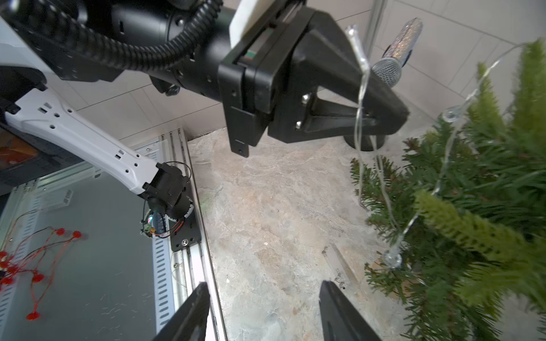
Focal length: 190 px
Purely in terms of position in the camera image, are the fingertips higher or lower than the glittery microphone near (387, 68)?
Lower.
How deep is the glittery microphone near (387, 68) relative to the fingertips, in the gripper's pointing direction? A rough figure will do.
13 in.
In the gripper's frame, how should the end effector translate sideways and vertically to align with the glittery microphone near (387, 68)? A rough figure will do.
Right: 8 in and up: 4 in.
